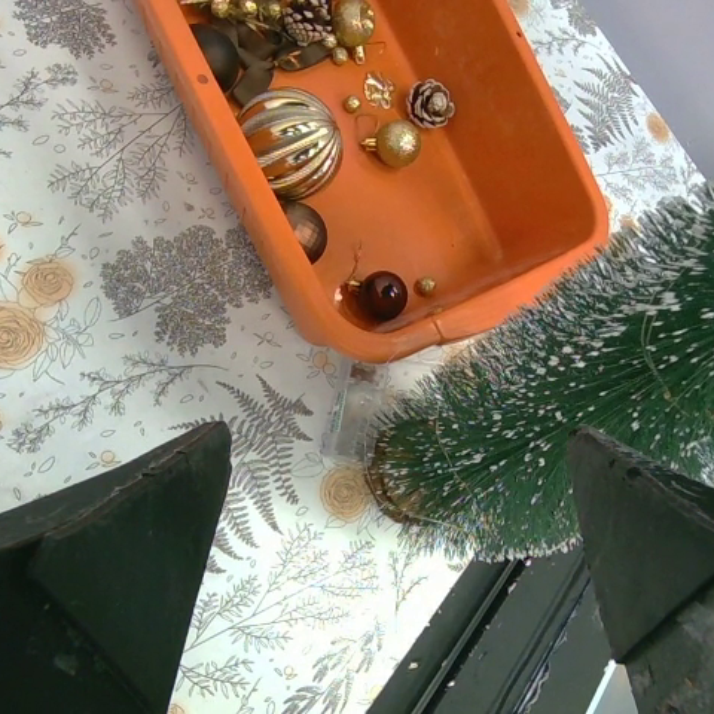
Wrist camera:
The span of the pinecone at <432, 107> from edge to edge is 0.039 m.
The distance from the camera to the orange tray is 0.523 m.
